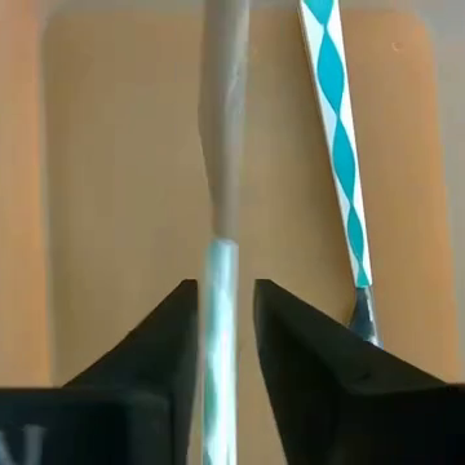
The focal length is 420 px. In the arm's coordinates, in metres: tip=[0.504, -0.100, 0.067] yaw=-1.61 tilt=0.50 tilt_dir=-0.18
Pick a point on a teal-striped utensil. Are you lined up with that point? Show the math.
Teal-striped utensil: pixel (222, 260)
Going straight down, the gripper lands at: (210, 295)
Error right in the picture ~ 0.005 m
Error up in the picture ~ 0.014 m
Picture right, in the arm's axes = (cos(yaw), sin(yaw)) = (cos(-1.61), sin(-1.61)) = (-0.039, -0.999)
Picture up, in the arm's axes = (-sin(yaw), cos(yaw)) = (0.999, -0.039)
Move = error right * picture right + error up * picture up = 0.005 * (-0.039, -0.999) + 0.014 * (0.999, -0.039) = (0.014, -0.006) m
Goal = tip + move = (0.504, -0.100) + (0.014, -0.006) = (0.518, -0.106) m
Distance to move = sqrt(0.014**2 + (-0.006)**2) = 0.015 m
Lined up (within 0.02 m)? 0.015 < 0.02, so yes
